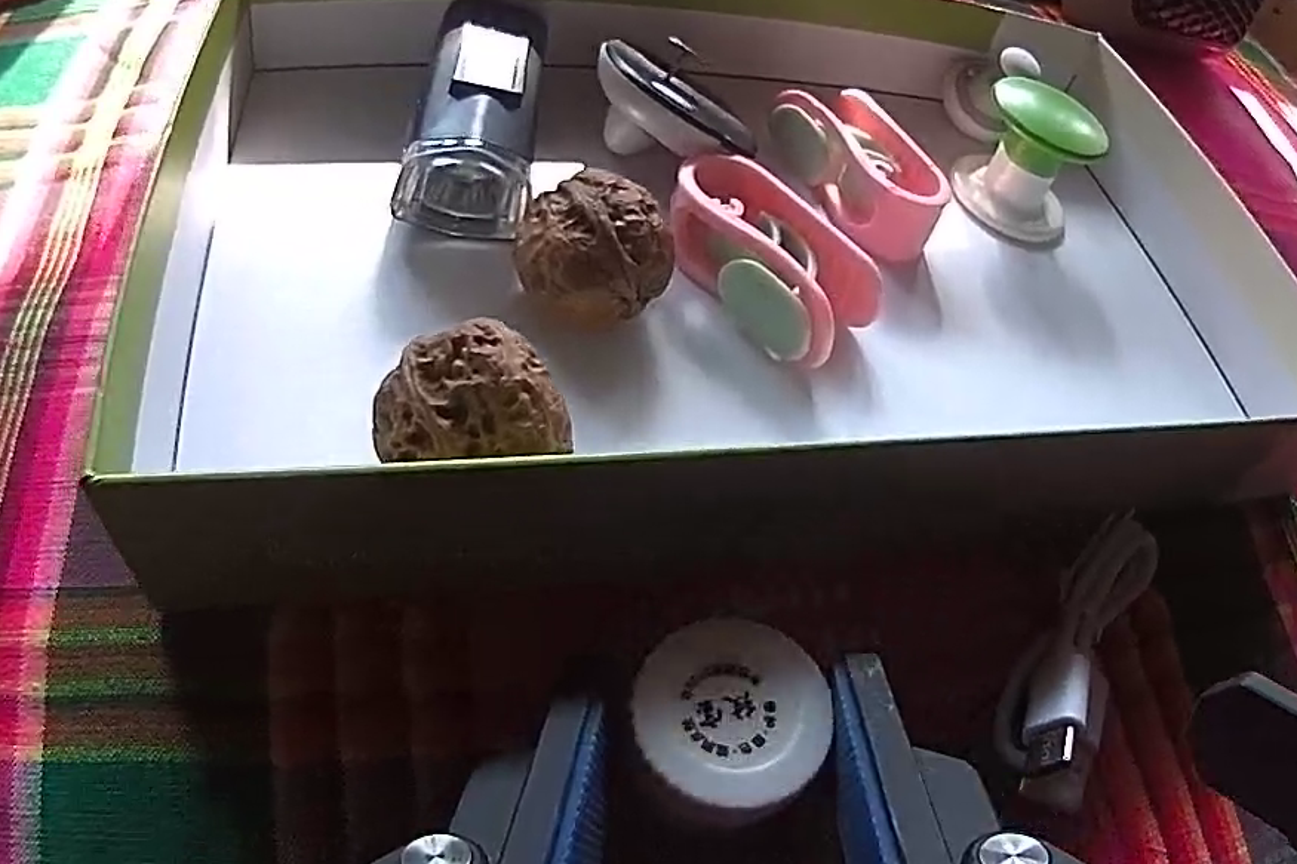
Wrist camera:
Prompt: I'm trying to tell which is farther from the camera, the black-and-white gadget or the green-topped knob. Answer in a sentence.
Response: Comparing the green-topped knob and the black-and-white gadget, the more distant object is the green-topped knob.

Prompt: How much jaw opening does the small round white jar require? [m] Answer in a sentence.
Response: The small round white jar is roughly 0.026 m across.

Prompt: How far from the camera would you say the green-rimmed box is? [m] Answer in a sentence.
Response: From where the picture was taken, the green-rimmed box is about 0.125 m away.

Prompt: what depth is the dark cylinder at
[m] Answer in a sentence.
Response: Measured from the camera, the dark cylinder is 0.162 m away.

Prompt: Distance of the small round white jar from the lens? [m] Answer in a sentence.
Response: Looking through the camera, the small round white jar is about 0.111 m away.

